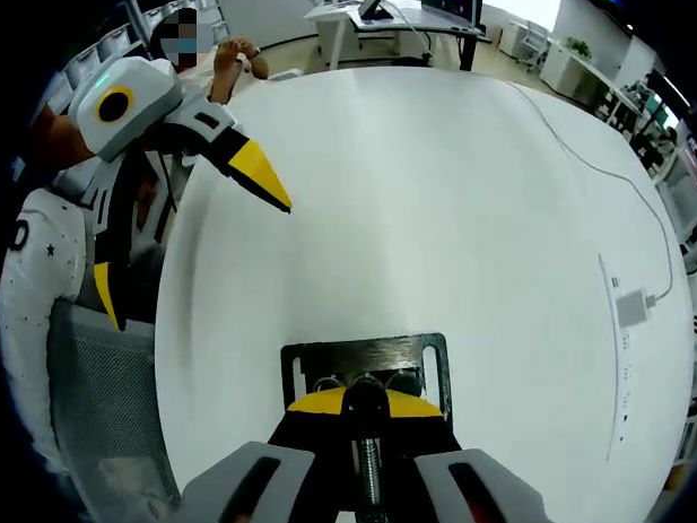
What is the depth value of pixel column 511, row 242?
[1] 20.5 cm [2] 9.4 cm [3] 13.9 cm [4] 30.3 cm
[1]

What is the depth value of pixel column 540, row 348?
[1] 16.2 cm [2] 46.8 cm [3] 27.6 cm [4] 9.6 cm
[1]

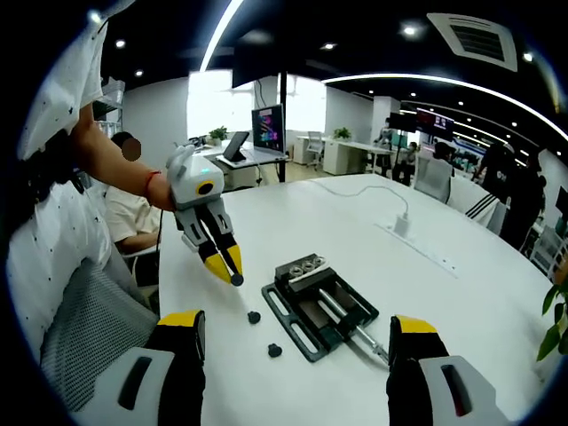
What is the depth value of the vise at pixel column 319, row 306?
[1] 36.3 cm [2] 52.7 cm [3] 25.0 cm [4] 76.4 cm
[3]

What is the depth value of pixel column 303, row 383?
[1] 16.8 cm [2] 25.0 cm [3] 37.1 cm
[1]

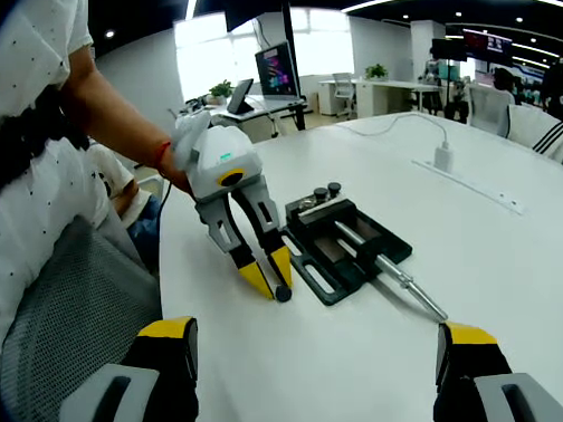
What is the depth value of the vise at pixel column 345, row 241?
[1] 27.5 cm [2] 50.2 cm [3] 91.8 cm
[1]

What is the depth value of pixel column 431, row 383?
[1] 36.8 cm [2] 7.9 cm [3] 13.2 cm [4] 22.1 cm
[3]

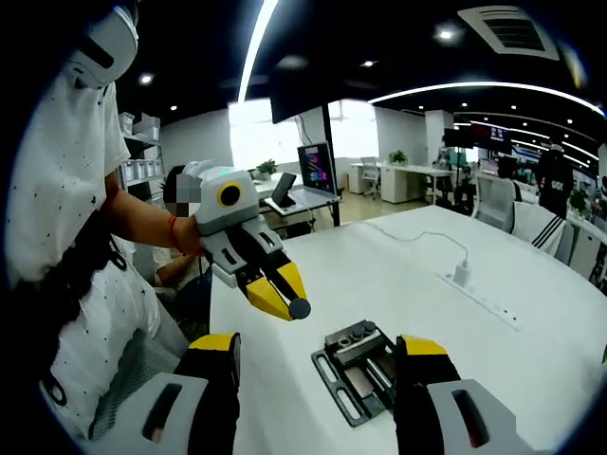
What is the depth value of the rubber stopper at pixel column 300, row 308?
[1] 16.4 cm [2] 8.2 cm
[1]

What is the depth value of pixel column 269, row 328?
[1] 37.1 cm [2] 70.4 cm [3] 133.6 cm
[1]

